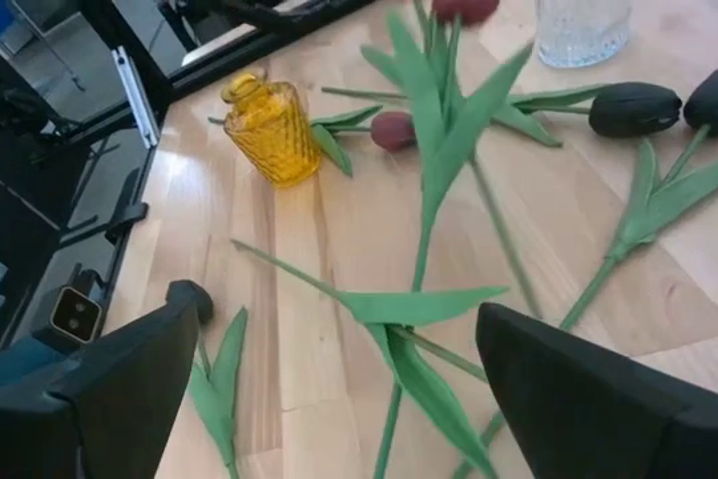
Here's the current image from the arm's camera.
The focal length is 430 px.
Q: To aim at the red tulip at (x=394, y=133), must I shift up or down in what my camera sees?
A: Up
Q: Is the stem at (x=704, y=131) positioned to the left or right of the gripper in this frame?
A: Right
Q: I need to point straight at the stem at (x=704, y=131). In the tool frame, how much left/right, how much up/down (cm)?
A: Right: 23.0 cm, then up: 2.8 cm
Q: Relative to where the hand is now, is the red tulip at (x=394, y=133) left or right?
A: Right
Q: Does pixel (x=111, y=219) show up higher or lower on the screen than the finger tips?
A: Higher
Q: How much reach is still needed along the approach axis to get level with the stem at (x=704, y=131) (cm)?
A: Approx. 16.6 cm
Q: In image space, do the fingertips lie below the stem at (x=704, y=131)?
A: Yes
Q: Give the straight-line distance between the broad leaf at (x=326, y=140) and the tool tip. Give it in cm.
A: Approx. 32.0 cm
